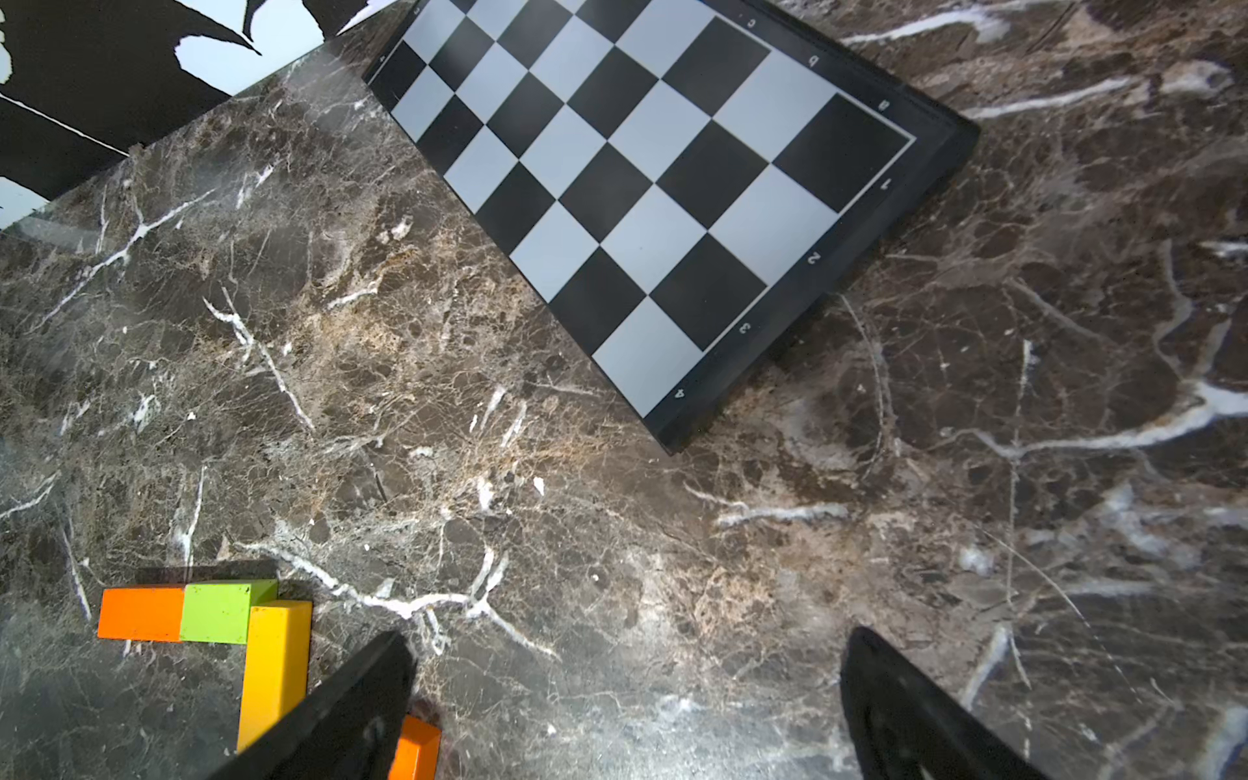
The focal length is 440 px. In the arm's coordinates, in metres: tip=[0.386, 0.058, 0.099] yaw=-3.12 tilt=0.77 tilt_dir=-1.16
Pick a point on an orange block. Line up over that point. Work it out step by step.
Orange block: pixel (140, 613)
Where the gripper would land: (697, 586)
Error right in the image: about -0.349 m
Error up in the image: about -0.032 m
Image right, in the arm's axes = (cos(yaw), sin(yaw)) = (cos(-3.12), sin(-3.12)) = (-1.000, -0.022)
Image up, in the arm's axes = (-sin(yaw), cos(yaw)) = (0.022, -1.000)
Move = error right * image right + error up * image up = -0.349 * (-1.000, -0.022) + (-0.032) * (0.022, -1.000) = (0.348, 0.040) m
New position = tip + move = (0.386, 0.058) + (0.348, 0.040) = (0.734, 0.098) m
Length of the move = sqrt(0.348^2 + 0.040^2) = 0.350 m
Lined up to begin with (within 0.02 m)? 0.350 >= 0.02, so no
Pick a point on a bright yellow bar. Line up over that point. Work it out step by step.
Bright yellow bar: pixel (279, 626)
Where the gripper would land: (697, 586)
Error right in the image: about -0.220 m
Error up in the image: about -0.029 m
Image right, in the arm's axes = (cos(yaw), sin(yaw)) = (cos(-3.12), sin(-3.12)) = (-1.000, -0.022)
Image up, in the arm's axes = (-sin(yaw), cos(yaw)) = (0.022, -1.000)
Move = error right * image right + error up * image up = -0.220 * (-1.000, -0.022) + (-0.029) * (0.022, -1.000) = (0.219, 0.034) m
New position = tip + move = (0.386, 0.058) + (0.219, 0.034) = (0.605, 0.092) m
Length of the move = sqrt(0.219^2 + 0.034^2) = 0.222 m
Lined up to begin with (within 0.02 m)? 0.222 >= 0.02, so no
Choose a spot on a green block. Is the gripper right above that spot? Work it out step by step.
Green block: pixel (218, 605)
Where the gripper would land: (697, 586)
Error right in the image: about -0.273 m
Error up in the image: about -0.023 m
Image right, in the arm's axes = (cos(yaw), sin(yaw)) = (cos(-3.12), sin(-3.12)) = (-1.000, -0.022)
Image up, in the arm's axes = (-sin(yaw), cos(yaw)) = (0.022, -1.000)
Move = error right * image right + error up * image up = -0.273 * (-1.000, -0.022) + (-0.023) * (0.022, -1.000) = (0.272, 0.029) m
New position = tip + move = (0.386, 0.058) + (0.272, 0.029) = (0.658, 0.087) m
Length of the move = sqrt(0.272^2 + 0.029^2) = 0.274 m
Lined up (within 0.02 m)? 0.274 >= 0.02, so no
